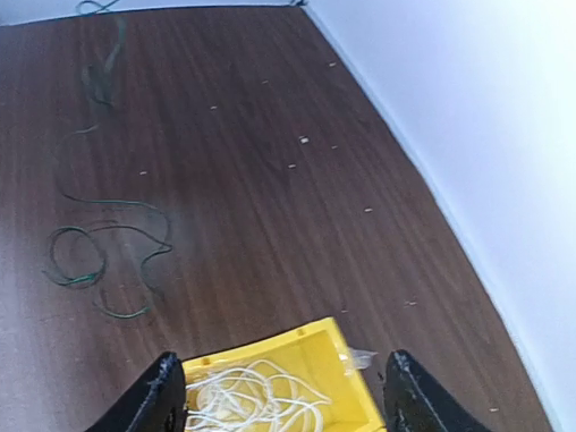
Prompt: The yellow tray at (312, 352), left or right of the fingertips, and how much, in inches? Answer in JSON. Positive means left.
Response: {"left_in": -1.3}

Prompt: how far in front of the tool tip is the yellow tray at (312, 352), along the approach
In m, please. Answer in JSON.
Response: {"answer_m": 0.196}

